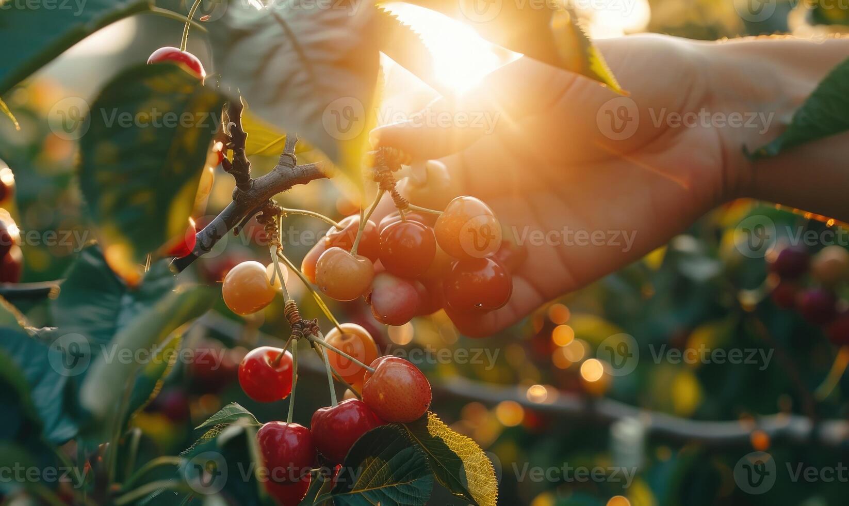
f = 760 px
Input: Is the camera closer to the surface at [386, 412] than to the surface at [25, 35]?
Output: No
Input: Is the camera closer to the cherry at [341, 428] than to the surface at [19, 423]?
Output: No
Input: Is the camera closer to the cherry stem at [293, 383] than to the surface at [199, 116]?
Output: No
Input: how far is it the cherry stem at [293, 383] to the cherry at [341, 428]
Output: ~2.4 centimetres
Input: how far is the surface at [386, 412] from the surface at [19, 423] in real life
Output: ~11.3 centimetres
